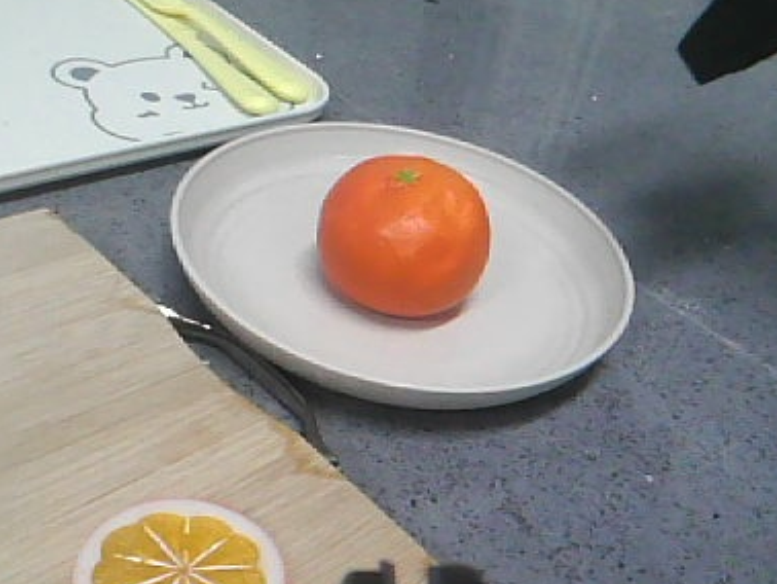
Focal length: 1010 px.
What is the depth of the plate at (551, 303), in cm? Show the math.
Physical size ≈ 19.3 cm
Edges: (171, 209), (625, 322)
Size in pixels = √((625 - 171)² + (322 - 209)²) = 468 px
Depth = focal length × physical size / size in pixels = 1010 × 19.3 / 468 = 41.7 cm
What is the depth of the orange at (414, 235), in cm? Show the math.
Physical size ≈ 7.1 cm
Edges: (317, 235), (490, 235)
Size in pixels = 490 - 317 = 173 px
Depth = focal length × physical size / size in pixels = 1010 × 7.1 / 173 = 41.5 cm
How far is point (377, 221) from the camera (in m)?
0.396
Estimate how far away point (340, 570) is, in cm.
30.3
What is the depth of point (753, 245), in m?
0.541
